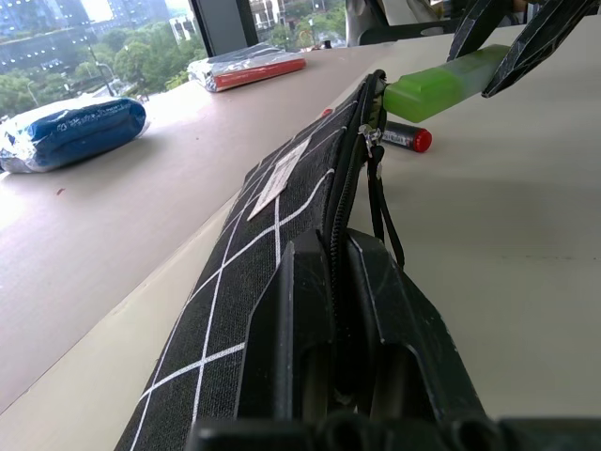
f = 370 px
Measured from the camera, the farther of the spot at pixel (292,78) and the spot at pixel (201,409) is the spot at pixel (292,78).
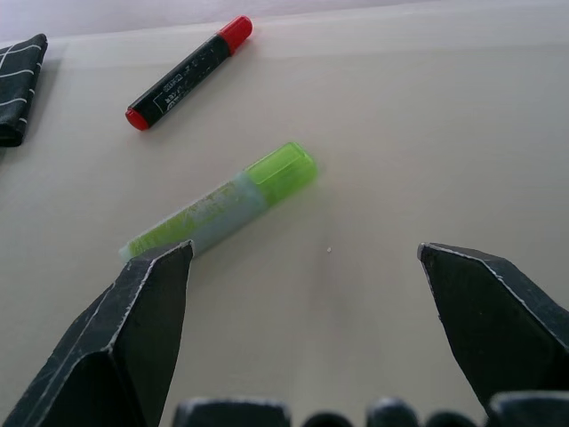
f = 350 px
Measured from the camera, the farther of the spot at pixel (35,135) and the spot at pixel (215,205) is the spot at pixel (35,135).
